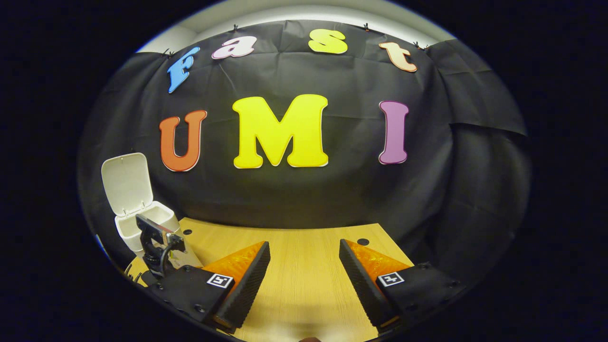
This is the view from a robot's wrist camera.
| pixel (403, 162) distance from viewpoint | 58.8 cm |
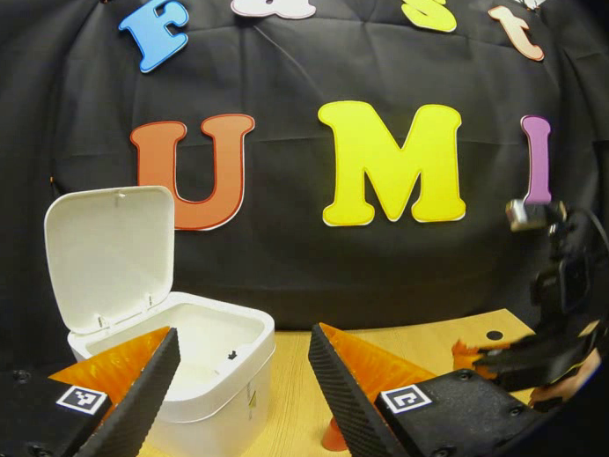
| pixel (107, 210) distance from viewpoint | 23.0 cm |
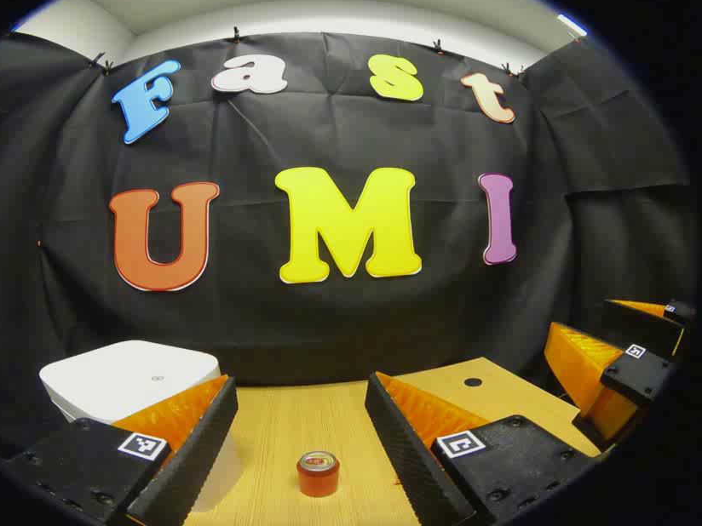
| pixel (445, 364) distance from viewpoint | 69.5 cm |
